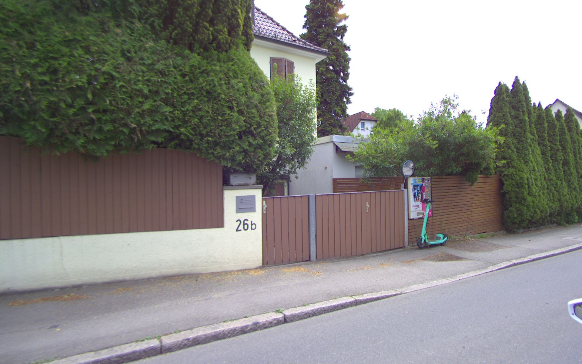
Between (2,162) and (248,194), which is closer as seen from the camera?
(2,162)

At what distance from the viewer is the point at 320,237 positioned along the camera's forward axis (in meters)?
6.16

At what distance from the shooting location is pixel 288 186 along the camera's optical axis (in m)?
12.3

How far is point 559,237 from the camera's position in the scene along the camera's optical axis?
908 centimetres

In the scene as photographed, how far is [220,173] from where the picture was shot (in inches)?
211

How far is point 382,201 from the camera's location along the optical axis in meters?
7.09

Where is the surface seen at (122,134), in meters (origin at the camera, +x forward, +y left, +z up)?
(3.99, 2.28, 0.64)

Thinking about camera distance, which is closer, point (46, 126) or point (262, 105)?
point (46, 126)

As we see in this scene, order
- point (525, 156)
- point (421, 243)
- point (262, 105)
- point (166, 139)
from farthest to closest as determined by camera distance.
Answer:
point (525, 156), point (421, 243), point (262, 105), point (166, 139)

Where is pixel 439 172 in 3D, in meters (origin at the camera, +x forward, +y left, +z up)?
(8.43, -4.14, 0.31)

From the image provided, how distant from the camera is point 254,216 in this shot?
5.30 metres

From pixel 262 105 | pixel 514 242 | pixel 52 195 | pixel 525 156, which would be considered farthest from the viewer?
pixel 525 156

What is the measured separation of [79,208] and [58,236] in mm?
412

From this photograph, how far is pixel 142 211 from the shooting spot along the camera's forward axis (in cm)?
444

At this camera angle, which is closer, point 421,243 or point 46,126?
point 46,126

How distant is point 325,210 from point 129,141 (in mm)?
3729

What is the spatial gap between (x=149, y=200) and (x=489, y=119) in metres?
10.9

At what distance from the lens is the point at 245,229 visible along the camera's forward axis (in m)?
5.20

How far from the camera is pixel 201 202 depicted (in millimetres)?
4892

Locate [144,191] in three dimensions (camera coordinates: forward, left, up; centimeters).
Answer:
(445, 221, -11)

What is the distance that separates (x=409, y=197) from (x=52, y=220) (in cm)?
711

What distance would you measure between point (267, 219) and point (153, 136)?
94.2 inches

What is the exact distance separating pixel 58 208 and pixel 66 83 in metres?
1.58
